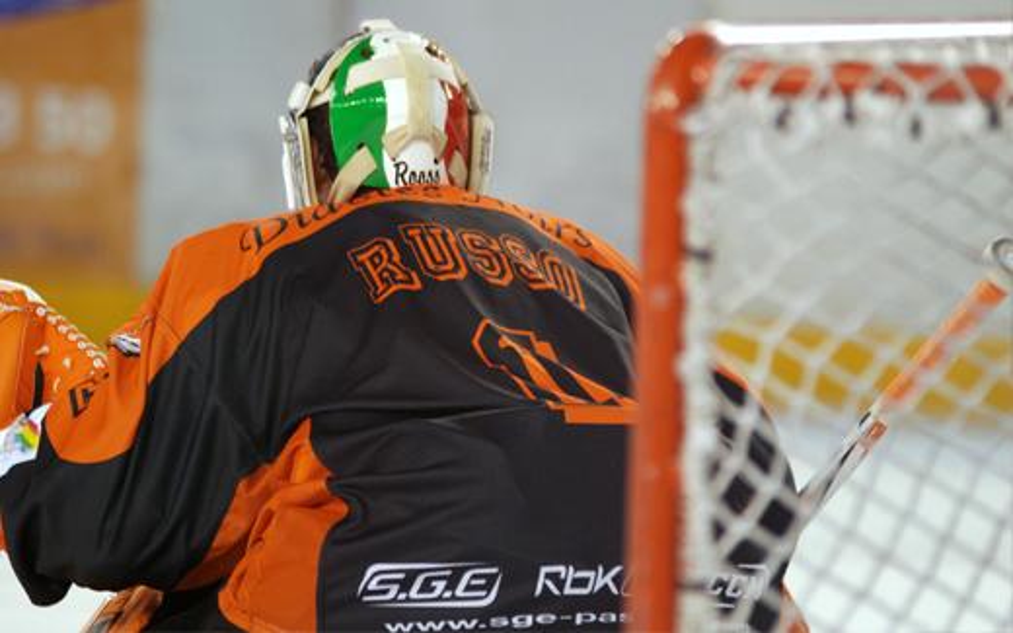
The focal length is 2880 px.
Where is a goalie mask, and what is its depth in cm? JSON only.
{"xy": [384, 119], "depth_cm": 356.8}
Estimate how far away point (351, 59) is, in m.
3.614
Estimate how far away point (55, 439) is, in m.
3.292
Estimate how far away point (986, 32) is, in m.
2.731
